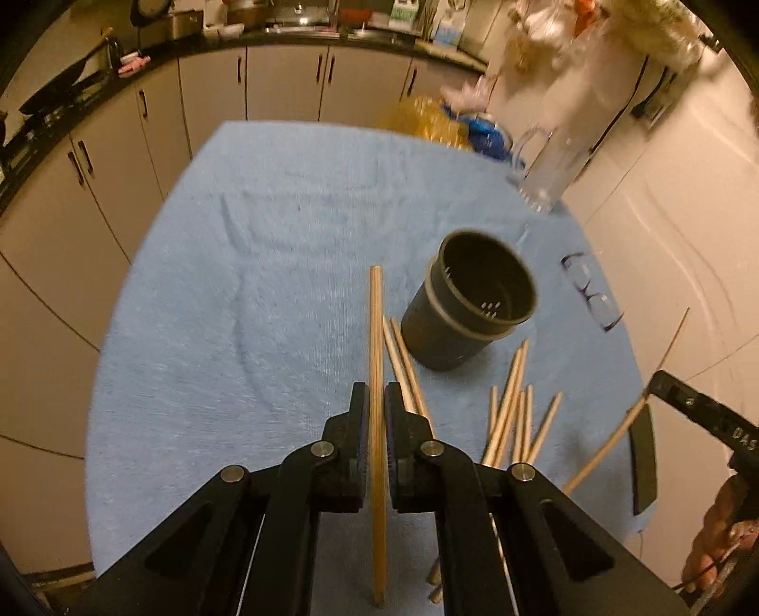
With the camera as the reference point, is the dark grey cup holder @ column 467, row 303 farther or closer than the blue cloth @ column 266, row 294?
Closer

If the blue cloth @ column 266, row 294 stays put, which way does the dark grey cup holder @ column 467, row 303 go to reach it, right or left?
Left

So the gripper opens to 0.04 meters. Is the dark grey cup holder @ column 467, row 303 narrow enough for it?
No

